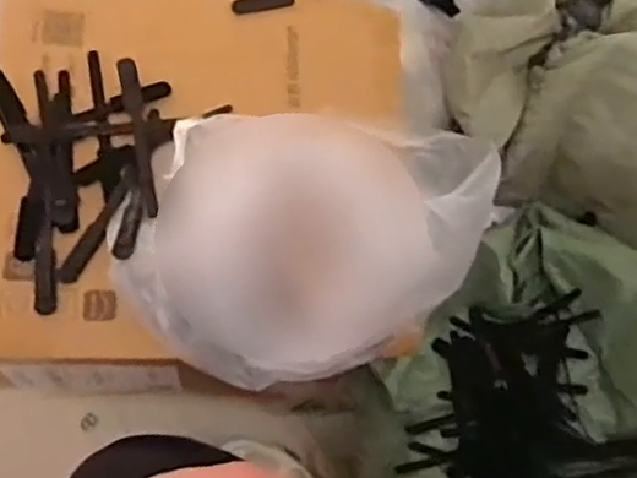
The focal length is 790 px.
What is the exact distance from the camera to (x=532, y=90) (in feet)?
3.042

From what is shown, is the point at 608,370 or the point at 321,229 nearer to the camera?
the point at 321,229

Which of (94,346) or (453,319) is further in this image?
(453,319)

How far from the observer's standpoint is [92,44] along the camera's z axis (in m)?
0.726

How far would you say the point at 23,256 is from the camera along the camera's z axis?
65.1 cm

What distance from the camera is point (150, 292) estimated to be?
640mm

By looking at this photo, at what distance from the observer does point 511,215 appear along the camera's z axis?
3.257 ft

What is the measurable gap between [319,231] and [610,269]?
0.404 meters

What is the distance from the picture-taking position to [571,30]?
1043 millimetres

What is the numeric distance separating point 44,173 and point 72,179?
0.024m

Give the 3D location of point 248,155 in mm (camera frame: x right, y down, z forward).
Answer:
(-53, -63, 595)

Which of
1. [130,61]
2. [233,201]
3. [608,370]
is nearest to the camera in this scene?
[233,201]

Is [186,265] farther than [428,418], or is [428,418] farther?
[428,418]

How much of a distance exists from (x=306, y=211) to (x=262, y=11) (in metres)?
0.260

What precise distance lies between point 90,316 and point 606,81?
0.607 metres

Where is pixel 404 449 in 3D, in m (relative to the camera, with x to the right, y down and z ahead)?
(0.100, 0.243, 0.918)

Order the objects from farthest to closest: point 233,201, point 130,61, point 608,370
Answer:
1. point 608,370
2. point 130,61
3. point 233,201

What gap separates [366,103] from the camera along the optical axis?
2.372ft

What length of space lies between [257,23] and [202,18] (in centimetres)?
5.3

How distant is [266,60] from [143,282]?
25.2 centimetres

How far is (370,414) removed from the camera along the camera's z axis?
0.910 metres

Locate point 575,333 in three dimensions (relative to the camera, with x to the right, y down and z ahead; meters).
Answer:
(0.290, 0.107, 0.900)

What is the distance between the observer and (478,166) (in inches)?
25.34
